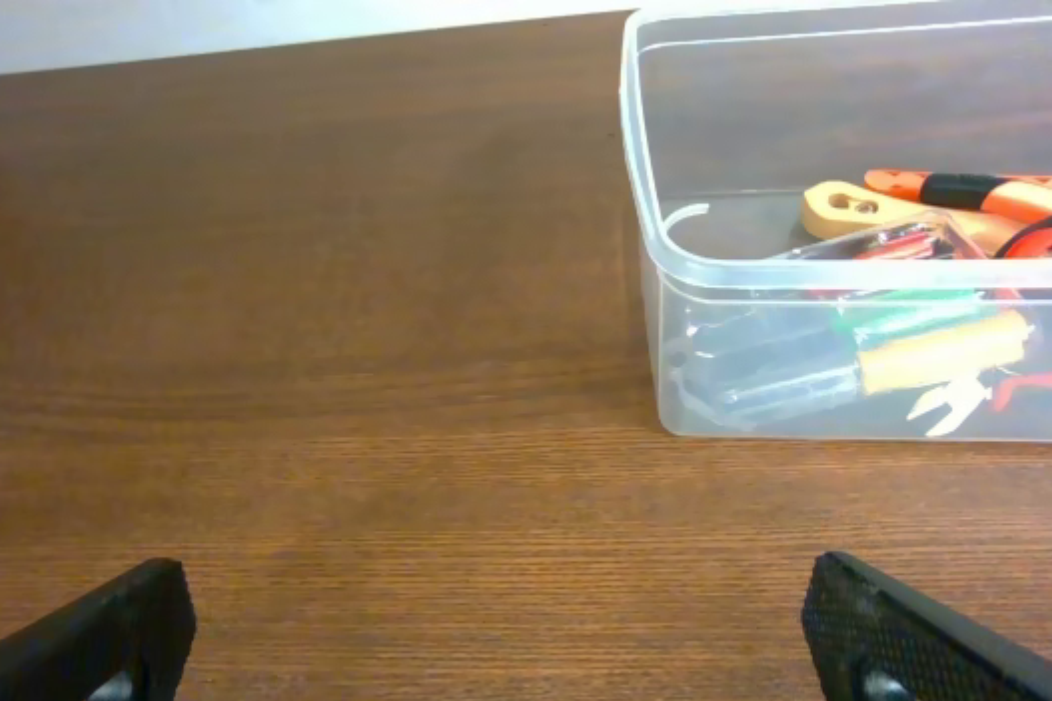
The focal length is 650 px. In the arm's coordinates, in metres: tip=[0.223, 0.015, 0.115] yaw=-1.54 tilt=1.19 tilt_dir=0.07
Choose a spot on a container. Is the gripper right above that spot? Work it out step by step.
Container: at (783, 98)
Spot straight below the gripper: below the picture
Gap right in the picture ≈ 0.131 m
Gap up in the picture ≈ 0.271 m
Picture right, in the arm's axes = (cos(yaw), sin(yaw)) = (cos(-1.54), sin(-1.54)) = (0.031, -1.000)
Picture up, in the arm's axes = (-sin(yaw), cos(yaw)) = (1.000, 0.031)
Move = gap right × picture right + gap up × picture up = 0.131 × (0.031, -1.000) + 0.271 × (1.000, 0.031) = (0.275, -0.123) m
Goal = tip + move = (0.223, 0.015) + (0.275, -0.123) = (0.498, -0.108) m
Length of the move = √(0.275² + (-0.123)²) = 0.301 m
Lined up (within 0.02 m)? 0.301 ≥ 0.02, so no
